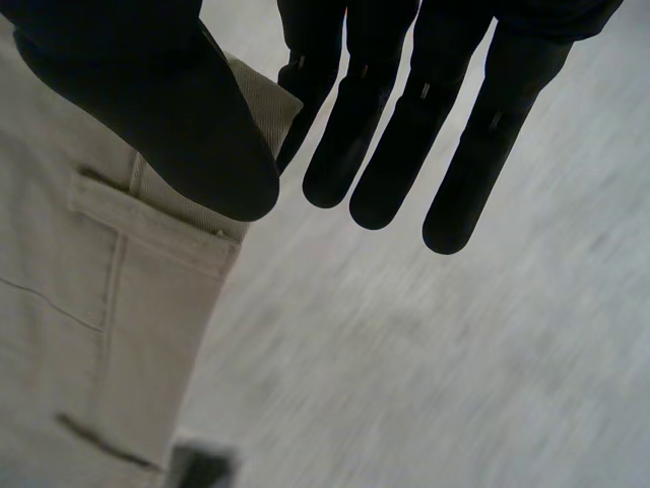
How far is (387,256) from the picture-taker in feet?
1.756

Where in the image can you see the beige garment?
(92,295)
